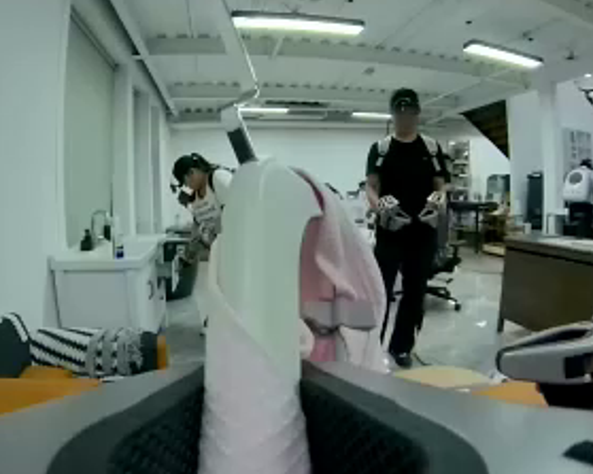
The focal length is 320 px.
- Distance of the point at (117, 39) from the lens?
a. 0.67 meters
b. 2.18 meters
c. 1.47 meters
d. 1.00 meters
- b.
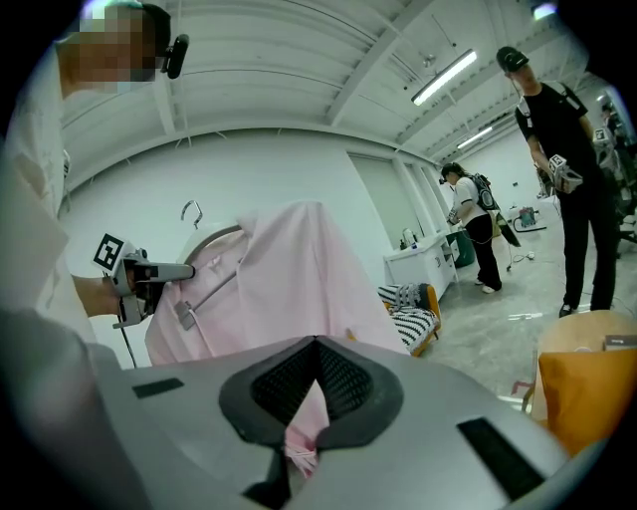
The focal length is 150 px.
- Distance of the point at (415, 270) from the lens?
a. 0.54 meters
b. 0.86 meters
c. 2.22 meters
d. 1.38 meters
- d.
